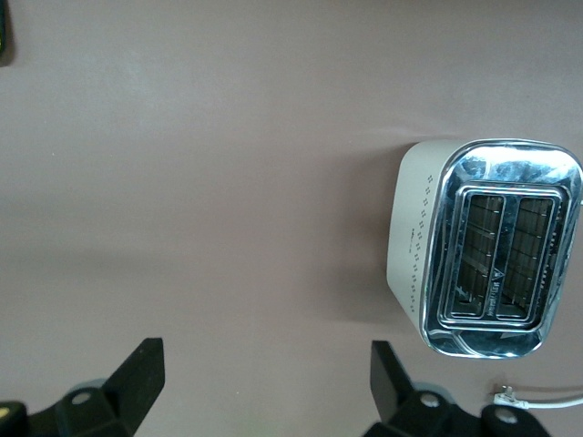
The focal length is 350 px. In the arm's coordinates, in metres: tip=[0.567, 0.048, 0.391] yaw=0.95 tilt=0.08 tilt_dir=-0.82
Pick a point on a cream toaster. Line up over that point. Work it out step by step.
Cream toaster: pixel (496, 260)
Going straight down, the gripper lands at: (288, 210)
Gap right in the picture ≈ 0.230 m
Gap up in the picture ≈ -0.030 m
Picture right, in the arm's axes = (cos(yaw), sin(yaw)) = (cos(0.95), sin(0.95)) = (0.582, 0.813)
Picture up, in the arm's axes = (-sin(yaw), cos(yaw)) = (-0.813, 0.582)
Move = gap right * picture right + gap up * picture up = 0.230 * (0.582, 0.813) + (-0.030) * (-0.813, 0.582) = (0.158, 0.170) m
New position = tip + move = (0.567, 0.048) + (0.158, 0.170) = (0.725, 0.218) m
Length of the move = sqrt(0.158^2 + 0.170^2) = 0.232 m
Lined up already (within 0.02 m)? 0.232 >= 0.02, so no
